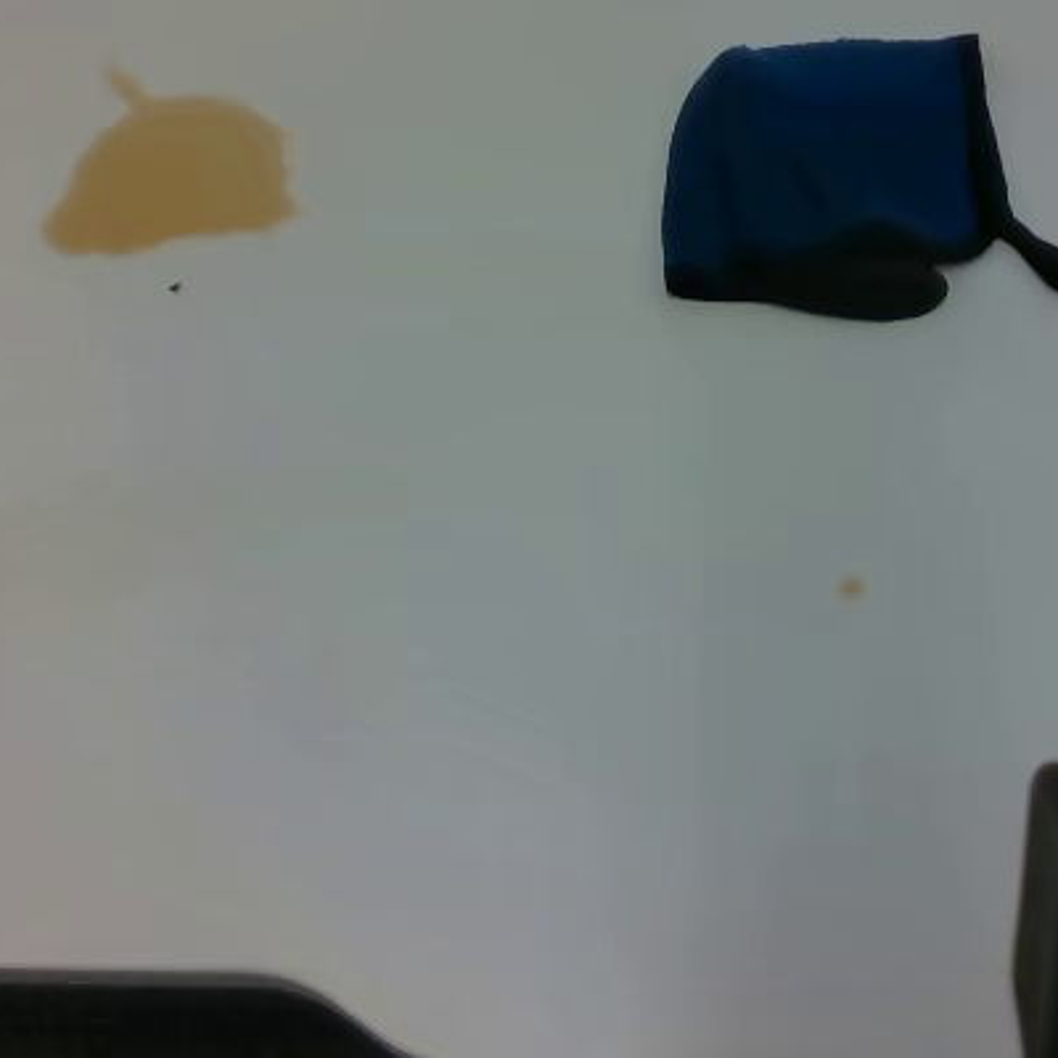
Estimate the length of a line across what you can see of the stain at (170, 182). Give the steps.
True span ≈ 8.7 cm
Endpoints: (82, 158), (292, 215)
Span in the image = sqrt((292 - 82)^2 + (215 - 158)^2) = 218 px
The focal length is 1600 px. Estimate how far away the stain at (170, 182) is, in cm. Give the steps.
Depth = focal length * true span / span in the image = 1600 * 8.7 / 218 = 63.9 cm
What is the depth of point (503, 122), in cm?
62.4
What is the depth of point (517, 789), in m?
0.48
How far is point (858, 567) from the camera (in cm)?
52.0
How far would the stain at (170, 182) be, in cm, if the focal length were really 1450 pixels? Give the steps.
Depth = focal length * true span / span in the image = 1450 * 8.7 / 218 = 57.9 cm
